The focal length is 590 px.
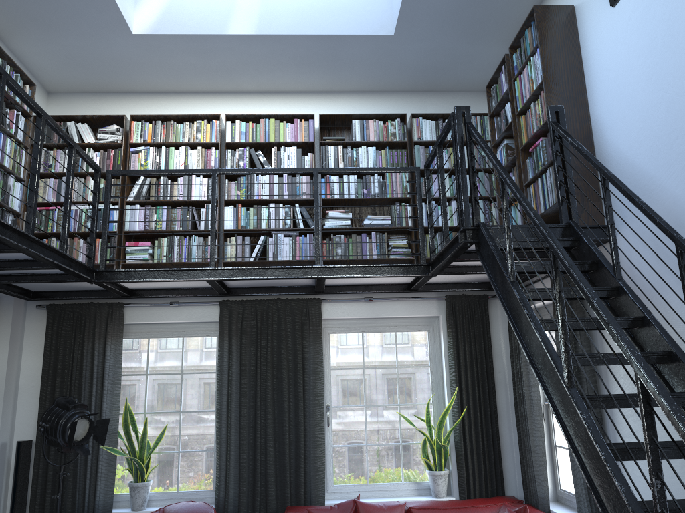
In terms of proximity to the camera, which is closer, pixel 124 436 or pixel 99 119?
pixel 124 436

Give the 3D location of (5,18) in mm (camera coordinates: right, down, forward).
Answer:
(-2700, -1721, 4752)

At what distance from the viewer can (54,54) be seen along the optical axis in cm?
528

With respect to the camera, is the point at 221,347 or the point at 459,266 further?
the point at 221,347

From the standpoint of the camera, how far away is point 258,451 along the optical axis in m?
5.11

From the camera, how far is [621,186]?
302cm

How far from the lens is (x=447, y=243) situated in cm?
405

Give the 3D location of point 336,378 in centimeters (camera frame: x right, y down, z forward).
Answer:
(-6, 137, 556)

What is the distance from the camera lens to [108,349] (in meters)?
5.31

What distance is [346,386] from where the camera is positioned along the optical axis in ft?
18.2

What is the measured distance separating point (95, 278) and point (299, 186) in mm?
1963

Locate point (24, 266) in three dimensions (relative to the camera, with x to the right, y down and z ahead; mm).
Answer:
(-2188, 230, 4077)

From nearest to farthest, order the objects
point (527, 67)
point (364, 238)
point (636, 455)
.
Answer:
point (636, 455), point (527, 67), point (364, 238)

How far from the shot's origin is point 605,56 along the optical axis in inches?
148

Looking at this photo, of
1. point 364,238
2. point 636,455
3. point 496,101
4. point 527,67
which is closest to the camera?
point 636,455

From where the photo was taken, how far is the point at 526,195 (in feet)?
14.4

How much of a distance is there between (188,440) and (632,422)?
3698mm

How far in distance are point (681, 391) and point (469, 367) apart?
288 centimetres

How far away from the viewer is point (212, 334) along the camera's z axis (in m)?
5.57

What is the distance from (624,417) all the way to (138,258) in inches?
172

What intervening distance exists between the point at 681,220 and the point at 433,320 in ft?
9.76

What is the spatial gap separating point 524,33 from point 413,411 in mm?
3415
